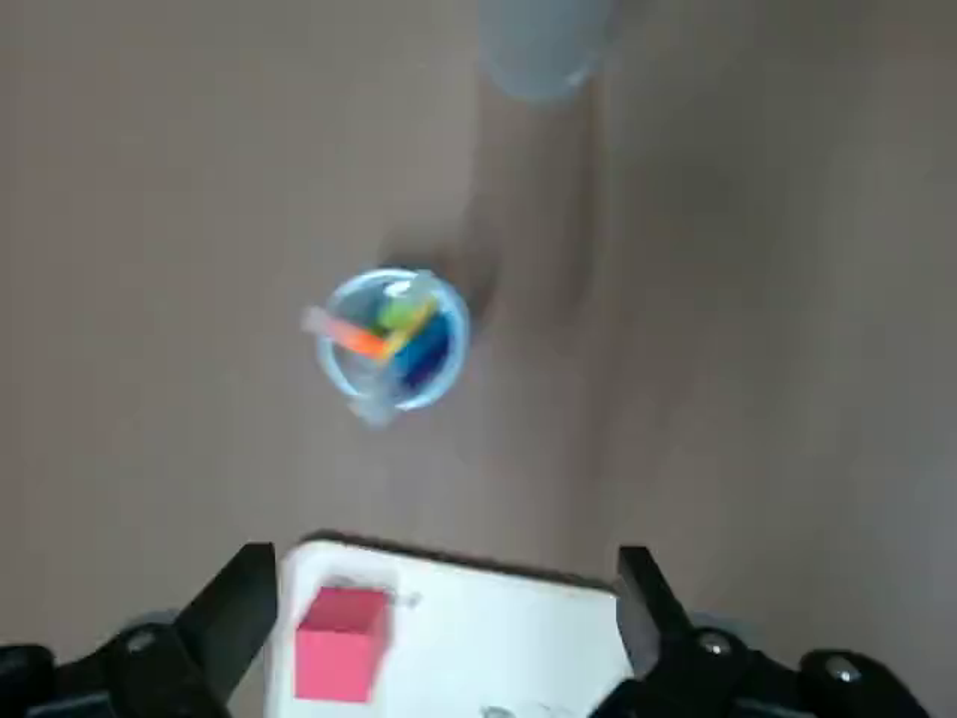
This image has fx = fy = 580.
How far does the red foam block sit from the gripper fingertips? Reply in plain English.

Something like 0.338m.

